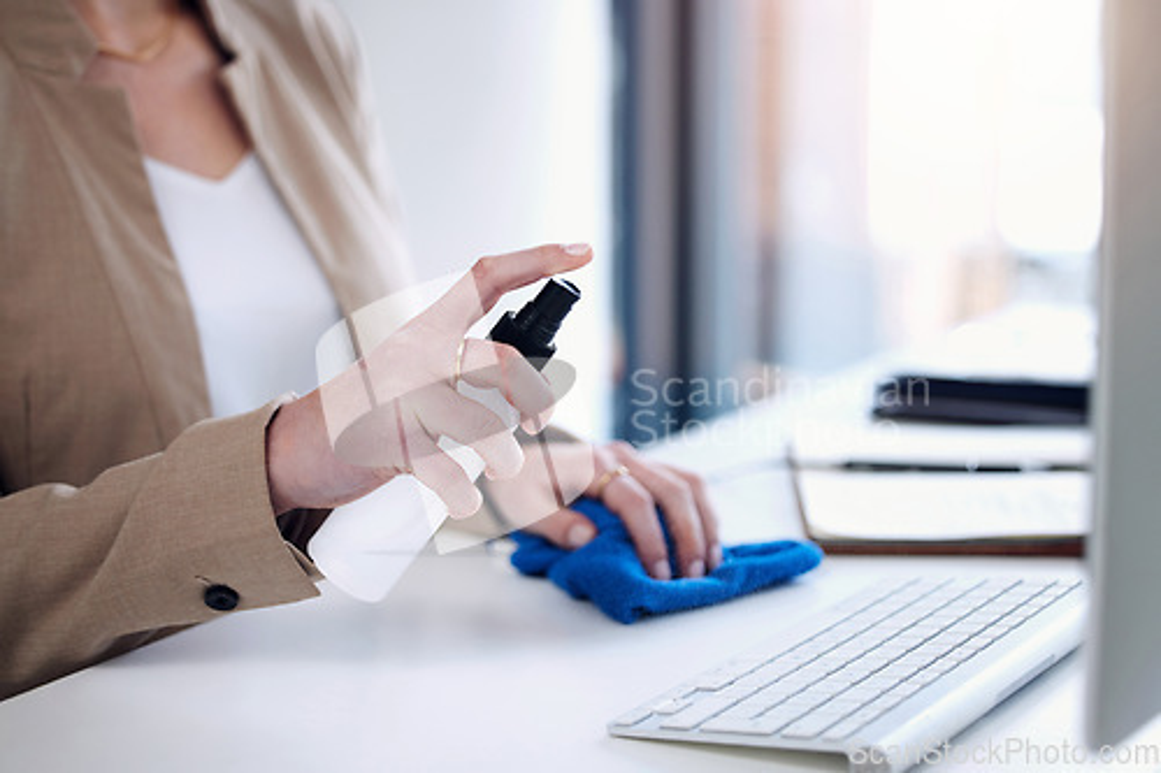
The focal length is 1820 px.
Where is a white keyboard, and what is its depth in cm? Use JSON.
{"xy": [878, 672], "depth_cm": 81.3}
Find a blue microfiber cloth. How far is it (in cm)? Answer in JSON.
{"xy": [642, 590], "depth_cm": 92.8}
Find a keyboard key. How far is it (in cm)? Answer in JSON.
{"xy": [737, 727], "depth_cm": 76.8}
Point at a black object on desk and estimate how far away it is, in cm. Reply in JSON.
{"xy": [981, 400], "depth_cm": 148.8}
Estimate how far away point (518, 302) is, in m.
0.837
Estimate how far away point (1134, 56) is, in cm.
65.3
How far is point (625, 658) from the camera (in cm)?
88.4
